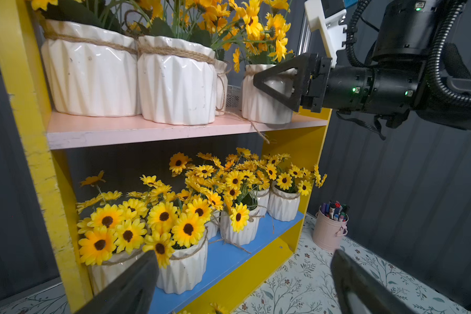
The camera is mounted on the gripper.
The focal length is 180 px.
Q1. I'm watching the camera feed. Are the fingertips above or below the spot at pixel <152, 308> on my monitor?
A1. The fingertips appear above the spot at pixel <152, 308> in the camera image.

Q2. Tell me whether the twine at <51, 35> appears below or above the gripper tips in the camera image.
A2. The twine at <51, 35> appears above the gripper tips in the camera image.

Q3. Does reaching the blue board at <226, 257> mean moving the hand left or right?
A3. Left, judging by the image.

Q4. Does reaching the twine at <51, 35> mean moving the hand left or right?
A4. Left, judging by the image.

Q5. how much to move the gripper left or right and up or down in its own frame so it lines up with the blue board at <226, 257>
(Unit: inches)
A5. Shift 1.4 in to the left and 9.8 in down.

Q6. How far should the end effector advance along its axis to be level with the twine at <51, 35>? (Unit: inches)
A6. Roughly 5.2 in.

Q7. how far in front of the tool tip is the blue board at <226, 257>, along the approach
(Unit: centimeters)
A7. Approximately 17.7 cm.

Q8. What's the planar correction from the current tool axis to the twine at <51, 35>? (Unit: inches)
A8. To line the gripper up with the twine at <51, 35> in its own frame, it should move 7.0 in to the left and 4.3 in up.

